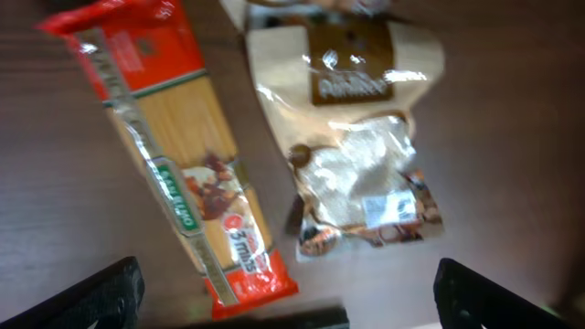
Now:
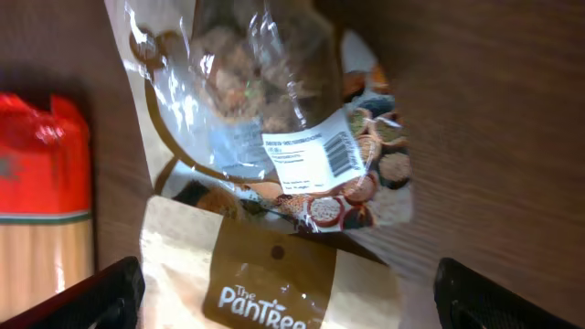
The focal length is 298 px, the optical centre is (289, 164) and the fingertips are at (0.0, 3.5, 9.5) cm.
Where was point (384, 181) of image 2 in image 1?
out of view
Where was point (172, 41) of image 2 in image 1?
out of view
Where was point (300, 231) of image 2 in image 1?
[357, 19]
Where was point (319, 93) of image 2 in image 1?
out of view
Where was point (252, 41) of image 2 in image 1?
out of view
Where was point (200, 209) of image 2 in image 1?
[286, 26]
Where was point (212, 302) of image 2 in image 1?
[317, 96]
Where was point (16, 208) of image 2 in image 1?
[164, 76]
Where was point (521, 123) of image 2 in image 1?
out of view
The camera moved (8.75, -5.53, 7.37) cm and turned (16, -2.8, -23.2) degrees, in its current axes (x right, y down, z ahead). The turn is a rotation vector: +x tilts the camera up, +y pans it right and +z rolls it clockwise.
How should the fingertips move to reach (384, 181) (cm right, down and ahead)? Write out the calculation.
Same point in image 1: out of view, so can't triangulate
Depth ≈ 14.8 cm
Right of the camera = (x − centre x) × depth / focal length = (384 − 289) × 14.8 / 298 = 4.7 cm
Down from the camera = (y − centre y) × depth / focal length = (181 − 164) × 14.8 / 298 = 0.8 cm
From the fingertips = (right, down, depth) − fingertips = (4.7, 0.8, 14.8) − (0.0, 3.5, 9.5) = (4.7, -2.7, 5.3) cm
Is that point where the fingertips would close? no
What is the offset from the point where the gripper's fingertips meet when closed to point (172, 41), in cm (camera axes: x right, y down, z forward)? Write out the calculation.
Same point in image 1: out of view, so can't triangulate
Depth ≈ 15.4 cm
Right of the camera = (x − centre x) × depth / focal length = (172 − 289) × 15.4 / 298 = -6.0 cm
Down from the camera = (y − centre y) × depth / focal length = (41 − 164) × 15.4 / 298 = -6.4 cm
From the fingertips = (right, down, depth) − fingertips = (-6.0, -6.4, 15.4) − (0.0, 3.5, 9.5) = (-6.0, -9.9, 5.9) cm
Is that point where the fingertips would close? no
